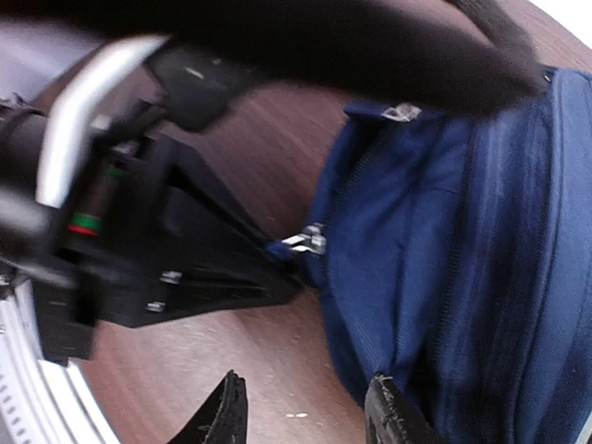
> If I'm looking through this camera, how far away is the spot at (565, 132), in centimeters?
About 10.1 centimeters.
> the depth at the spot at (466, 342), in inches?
About 3.8 inches.
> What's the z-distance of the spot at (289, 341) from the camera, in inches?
About 7.3 inches.
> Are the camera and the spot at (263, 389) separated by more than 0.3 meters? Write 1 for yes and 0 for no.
0
